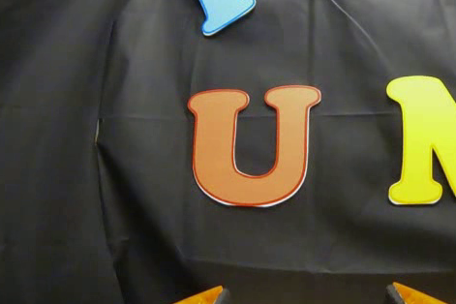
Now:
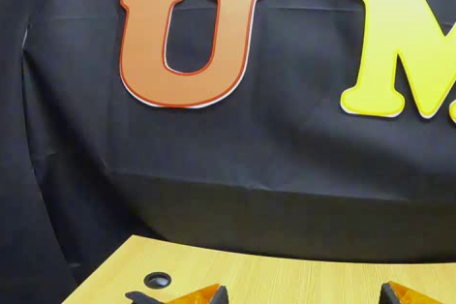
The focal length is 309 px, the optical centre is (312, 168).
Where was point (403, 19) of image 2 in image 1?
[434, 116]
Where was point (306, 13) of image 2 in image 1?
[352, 118]
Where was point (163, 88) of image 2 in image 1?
[234, 189]
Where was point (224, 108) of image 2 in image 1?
[289, 206]
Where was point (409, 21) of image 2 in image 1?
[439, 117]
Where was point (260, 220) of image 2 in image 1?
[325, 299]
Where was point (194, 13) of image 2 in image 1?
[256, 120]
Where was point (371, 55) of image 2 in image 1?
[410, 152]
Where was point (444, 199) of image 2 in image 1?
out of view
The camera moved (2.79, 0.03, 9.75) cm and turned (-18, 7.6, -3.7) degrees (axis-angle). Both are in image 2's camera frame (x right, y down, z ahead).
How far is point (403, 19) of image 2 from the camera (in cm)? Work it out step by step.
Same point in image 1: (434, 116)
Lens distortion: too large to triangulate
Depth by eye ~ 46.4 cm
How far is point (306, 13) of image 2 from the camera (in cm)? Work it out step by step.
Same point in image 1: (352, 118)
Lens distortion: too large to triangulate
Depth by eye ~ 47.1 cm
